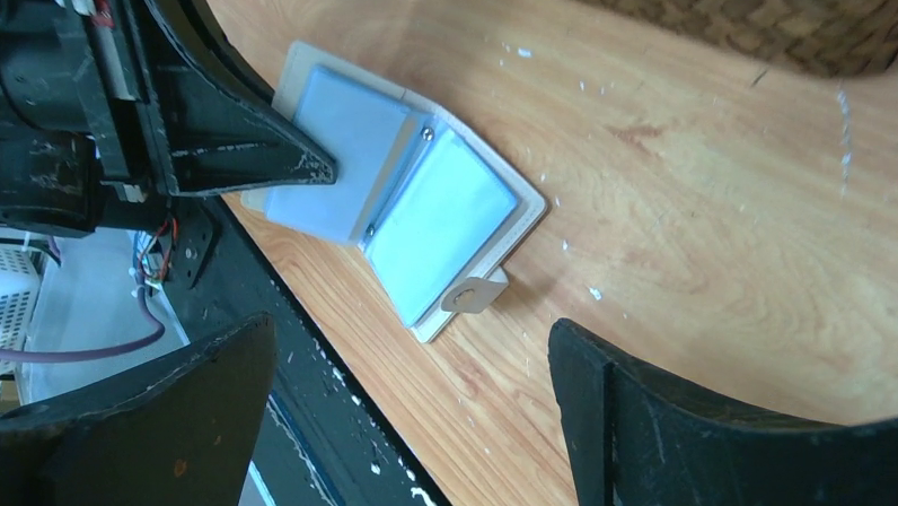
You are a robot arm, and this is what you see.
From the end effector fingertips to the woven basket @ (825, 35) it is 151 mm.
